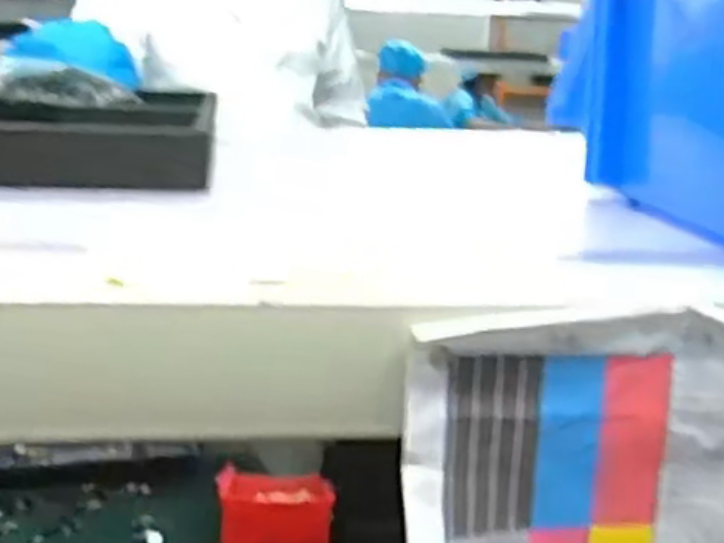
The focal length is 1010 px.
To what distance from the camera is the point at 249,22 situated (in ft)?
5.860

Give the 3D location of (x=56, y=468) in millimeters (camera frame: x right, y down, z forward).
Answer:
(-383, 244, 1299)

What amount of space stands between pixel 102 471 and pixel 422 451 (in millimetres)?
1013

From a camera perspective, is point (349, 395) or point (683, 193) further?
point (683, 193)

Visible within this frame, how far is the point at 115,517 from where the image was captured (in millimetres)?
1203

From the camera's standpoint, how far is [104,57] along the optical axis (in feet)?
4.497

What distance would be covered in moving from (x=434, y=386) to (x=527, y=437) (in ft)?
0.139

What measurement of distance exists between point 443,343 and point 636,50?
0.991 feet

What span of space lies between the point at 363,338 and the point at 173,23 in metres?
1.468

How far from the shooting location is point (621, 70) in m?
0.593

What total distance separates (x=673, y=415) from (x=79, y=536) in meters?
0.918

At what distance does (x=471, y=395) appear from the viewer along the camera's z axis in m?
0.364

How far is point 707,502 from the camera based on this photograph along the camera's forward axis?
0.391 m

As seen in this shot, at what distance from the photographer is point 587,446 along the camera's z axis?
38.1 centimetres

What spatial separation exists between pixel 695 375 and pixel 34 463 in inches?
43.00

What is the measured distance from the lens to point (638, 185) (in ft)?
1.992

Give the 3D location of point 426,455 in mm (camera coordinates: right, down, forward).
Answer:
(23, 65, 368)

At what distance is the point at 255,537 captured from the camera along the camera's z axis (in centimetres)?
113.3

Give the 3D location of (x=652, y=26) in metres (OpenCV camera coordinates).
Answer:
(0.165, -0.139, 0.564)
